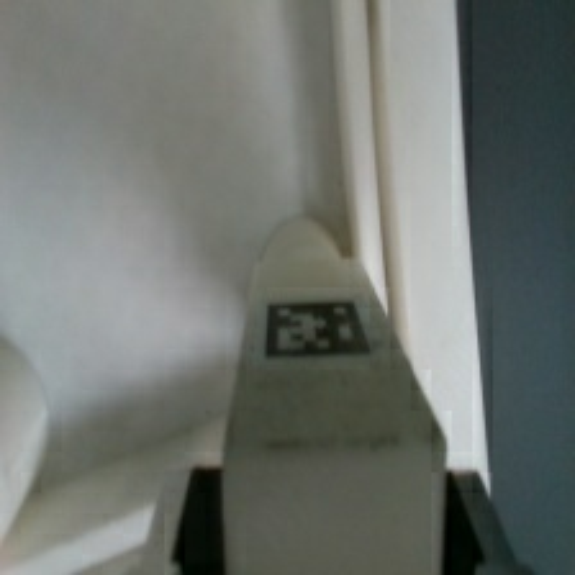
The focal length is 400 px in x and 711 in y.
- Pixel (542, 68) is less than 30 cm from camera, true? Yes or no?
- yes
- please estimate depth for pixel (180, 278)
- 14.2 cm
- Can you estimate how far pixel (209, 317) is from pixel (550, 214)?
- 12.5 cm
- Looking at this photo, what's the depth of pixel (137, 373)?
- 14.7 cm
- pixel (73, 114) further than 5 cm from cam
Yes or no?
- yes
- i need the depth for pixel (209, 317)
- 14.4 cm
